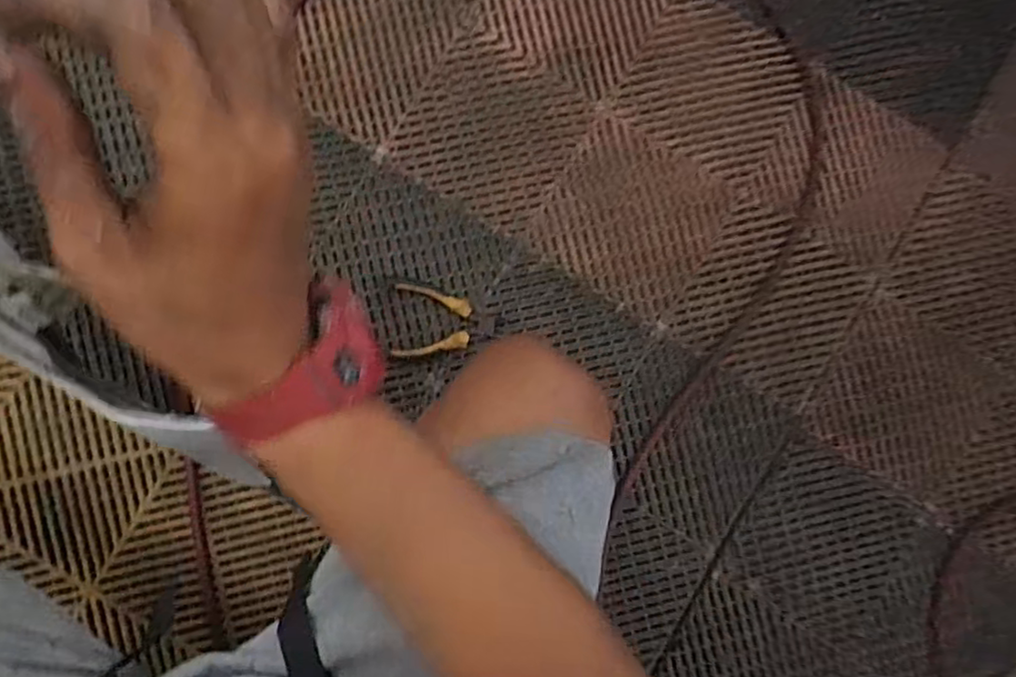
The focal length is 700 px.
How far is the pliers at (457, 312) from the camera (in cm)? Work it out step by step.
Edge pixels: (392, 284), (493, 329)
Real size across the view ≈ 13.2 cm
Apparent size = √((493 − 392)² + (329 − 284)²) = 111 px
Distance from the camera = focal length × real size / apparent size = 700 × 13.2 / 111 = 83.2 cm
